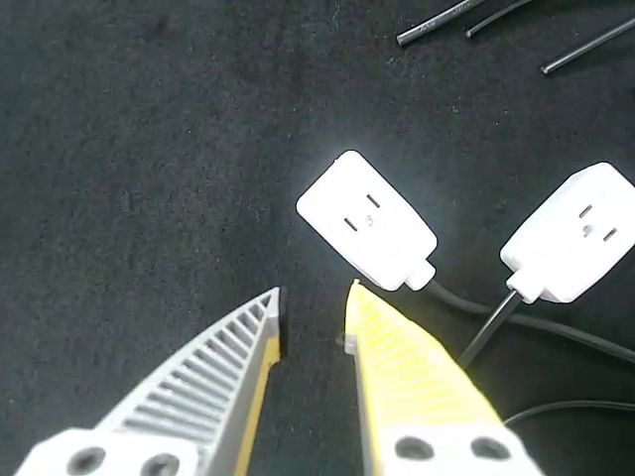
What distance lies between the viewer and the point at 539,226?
6.41 inches

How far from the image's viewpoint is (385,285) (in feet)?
0.528

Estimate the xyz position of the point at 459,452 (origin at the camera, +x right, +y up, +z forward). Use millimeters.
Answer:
(24, -35, 72)

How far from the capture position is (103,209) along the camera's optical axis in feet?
0.598

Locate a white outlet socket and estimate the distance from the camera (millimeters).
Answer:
[367, 221], 163 millimeters

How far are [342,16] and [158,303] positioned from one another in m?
0.141

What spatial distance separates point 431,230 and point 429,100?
54 mm

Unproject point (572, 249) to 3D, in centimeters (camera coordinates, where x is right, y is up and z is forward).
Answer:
(9.4, -0.6, 16.0)

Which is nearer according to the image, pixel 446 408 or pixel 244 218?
pixel 446 408

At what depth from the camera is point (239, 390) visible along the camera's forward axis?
0.090 metres

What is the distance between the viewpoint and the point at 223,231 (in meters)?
0.181

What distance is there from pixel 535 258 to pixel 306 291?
8.4 centimetres

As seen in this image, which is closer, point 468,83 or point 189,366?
point 189,366

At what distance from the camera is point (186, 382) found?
0.090 metres

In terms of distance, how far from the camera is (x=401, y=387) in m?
0.090

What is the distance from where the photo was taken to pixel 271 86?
0.188 m

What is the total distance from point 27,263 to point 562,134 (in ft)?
0.726
